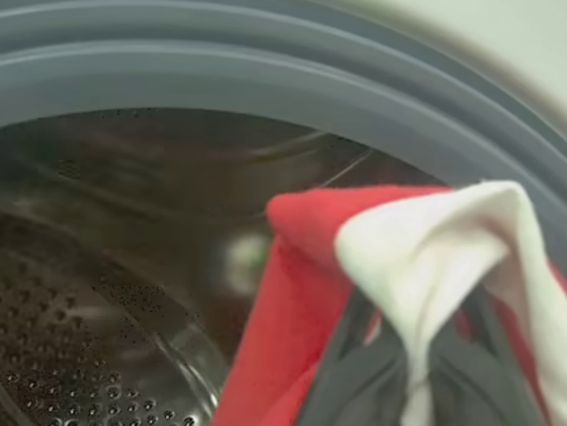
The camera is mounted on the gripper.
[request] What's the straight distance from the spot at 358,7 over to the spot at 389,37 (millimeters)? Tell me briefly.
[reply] About 11 mm apart.
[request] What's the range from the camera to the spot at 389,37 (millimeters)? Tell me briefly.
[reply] It's roughly 160 mm from the lens.
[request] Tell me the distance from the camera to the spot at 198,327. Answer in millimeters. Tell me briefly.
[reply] Close to 486 mm.
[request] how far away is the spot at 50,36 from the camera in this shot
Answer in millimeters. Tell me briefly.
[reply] Roughly 161 mm from the viewpoint.
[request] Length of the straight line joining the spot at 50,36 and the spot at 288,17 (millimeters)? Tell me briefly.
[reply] I get 56 mm.
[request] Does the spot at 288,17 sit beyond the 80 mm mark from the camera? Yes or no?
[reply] yes
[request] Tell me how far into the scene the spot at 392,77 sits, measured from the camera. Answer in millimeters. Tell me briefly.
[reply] The depth is 161 mm.
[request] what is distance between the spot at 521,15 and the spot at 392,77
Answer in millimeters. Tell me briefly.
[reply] roughly 39 mm
